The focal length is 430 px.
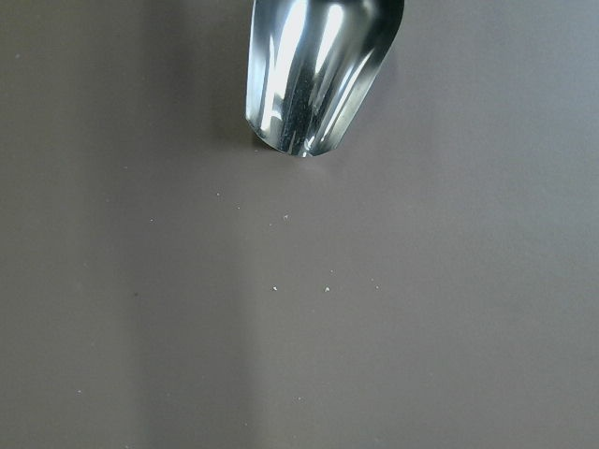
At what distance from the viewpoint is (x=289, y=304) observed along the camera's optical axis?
329 mm

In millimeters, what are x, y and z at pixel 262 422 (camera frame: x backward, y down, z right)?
(-333, 154, -29)

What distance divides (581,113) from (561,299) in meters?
0.140

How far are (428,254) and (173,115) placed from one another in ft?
0.714

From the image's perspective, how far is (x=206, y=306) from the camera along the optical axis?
1.082 ft

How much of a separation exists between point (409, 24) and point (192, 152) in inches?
7.31

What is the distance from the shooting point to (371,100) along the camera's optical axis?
0.320 m

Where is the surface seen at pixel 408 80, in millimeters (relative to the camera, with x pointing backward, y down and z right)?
(-320, -105, 80)

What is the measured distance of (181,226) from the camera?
327 mm

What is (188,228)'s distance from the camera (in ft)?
1.074

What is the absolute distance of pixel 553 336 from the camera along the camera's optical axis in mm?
327

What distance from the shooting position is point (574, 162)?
0.321m

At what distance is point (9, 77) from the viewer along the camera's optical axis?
32.3 cm

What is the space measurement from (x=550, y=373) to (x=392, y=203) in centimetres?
17.8

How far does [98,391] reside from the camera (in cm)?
33.4

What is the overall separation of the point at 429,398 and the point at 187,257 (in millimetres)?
213

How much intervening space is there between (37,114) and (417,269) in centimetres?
30.9

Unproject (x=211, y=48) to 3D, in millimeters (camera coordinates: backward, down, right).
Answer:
(-321, -130, -66)
